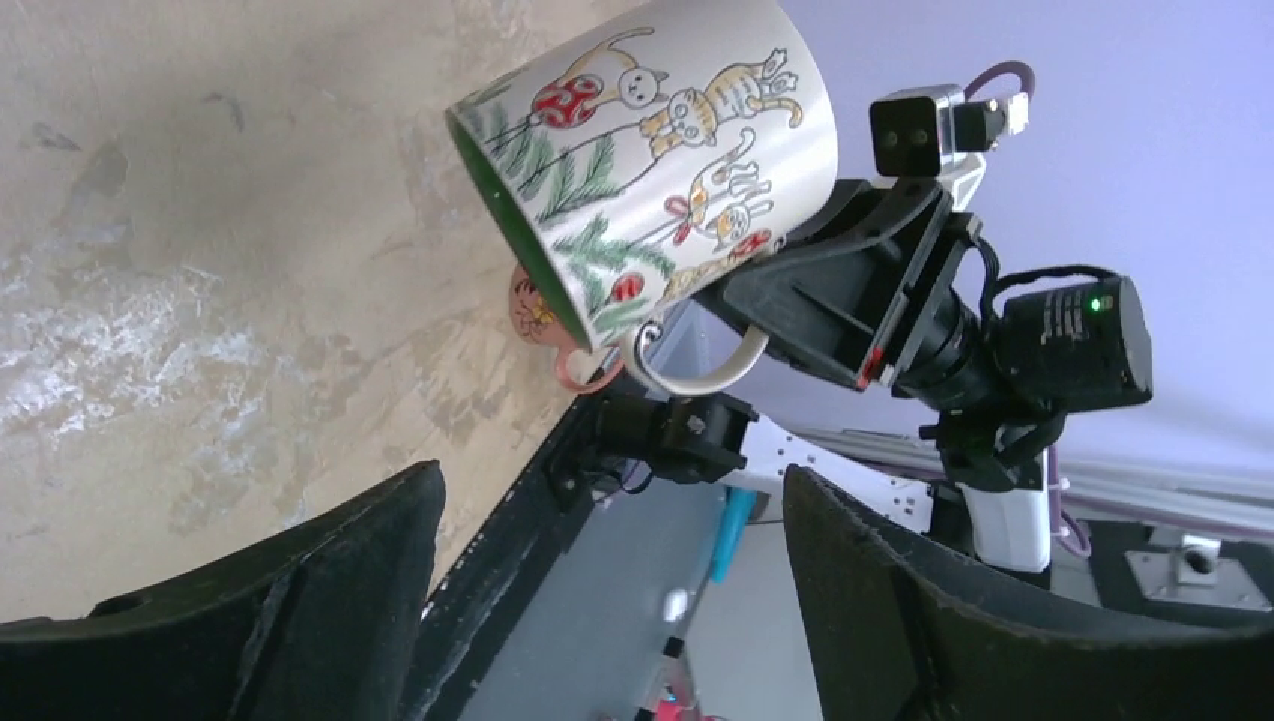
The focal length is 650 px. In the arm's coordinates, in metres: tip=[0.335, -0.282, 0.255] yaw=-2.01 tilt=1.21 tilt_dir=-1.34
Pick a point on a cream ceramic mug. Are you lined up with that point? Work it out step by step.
Cream ceramic mug: pixel (648, 143)
Going straight down, the gripper lands at: (62, 364)
Offset right in the image ≈ 0.062 m
Offset up in the image ≈ 0.079 m
Image right, in the arm's axes = (cos(yaw), sin(yaw)) = (cos(-2.01), sin(-2.01)) = (-0.425, -0.905)
Image up, in the arm's axes = (-sin(yaw), cos(yaw)) = (0.905, -0.425)
Move = offset right · image right + offset up · image up = 0.062 · (-0.425, -0.905) + 0.079 · (0.905, -0.425) = (0.045, -0.090) m
Goal = tip + move = (0.335, -0.282) + (0.045, -0.090) = (0.380, -0.372) m
Distance to move = √(0.045² + (-0.090)²) = 0.101 m
Lined up (within 0.02 m)? 0.101 ≥ 0.02, so no
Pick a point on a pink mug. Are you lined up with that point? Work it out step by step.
Pink mug: pixel (537, 326)
Going straight down, the gripper lands at: (62, 364)
Offset right in the image ≈ 0.306 m
Offset up in the image ≈ -0.029 m, after correcting for the viewing angle (in raw pixels, the point is above the landing spot)
Image right, in the arm's axes = (cos(yaw), sin(yaw)) = (cos(-2.01), sin(-2.01)) = (-0.425, -0.905)
Image up, in the arm's axes = (-sin(yaw), cos(yaw)) = (0.905, -0.425)
Move = offset right · image right + offset up · image up = 0.306 · (-0.425, -0.905) + (-0.029) · (0.905, -0.425) = (-0.156, -0.265) m
Goal = tip + move = (0.335, -0.282) + (-0.156, -0.265) = (0.179, -0.547) m
Distance to move = √((-0.156)² + (-0.265)²) = 0.308 m
Lined up (within 0.02 m)? 0.308 ≥ 0.02, so no
